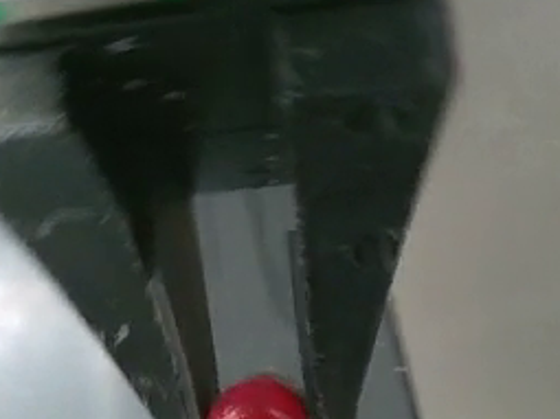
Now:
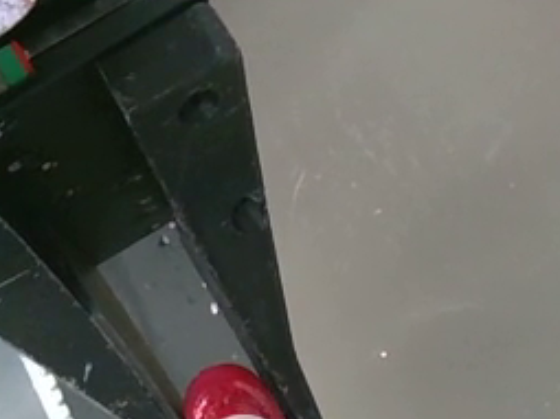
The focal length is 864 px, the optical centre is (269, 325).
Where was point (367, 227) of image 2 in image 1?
[553, 192]
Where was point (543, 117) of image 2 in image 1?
out of view
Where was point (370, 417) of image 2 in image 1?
[492, 398]
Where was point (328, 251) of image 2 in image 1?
[500, 206]
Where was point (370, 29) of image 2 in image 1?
out of view
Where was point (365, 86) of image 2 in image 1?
out of view
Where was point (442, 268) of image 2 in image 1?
out of view
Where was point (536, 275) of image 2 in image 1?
out of view
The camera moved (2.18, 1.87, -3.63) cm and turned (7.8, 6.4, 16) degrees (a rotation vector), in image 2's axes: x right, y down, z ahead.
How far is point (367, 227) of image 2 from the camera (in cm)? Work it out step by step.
Same point in image 1: (553, 192)
Lens distortion: small
Corrected for the turn = (553, 192) rotated by (-7.8, -6.4, -16) degrees = (418, 255)
Parallax in x = 418 - 367 = 51 px
Pixels from centre = 418 - 269 = 149 px
Depth = (focal length × move right - pixels from centre × move ahead) / parallax = (864 × 2.18 - 149 × (-3.63)) / 51 = (1883.52 - (-540.87)) / 51 = 2424.39 / 51 = 47.5 cm
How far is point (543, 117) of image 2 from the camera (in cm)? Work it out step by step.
Same point in image 1: out of view, so can't triangulate
Depth by eye ≈ 45.3 cm
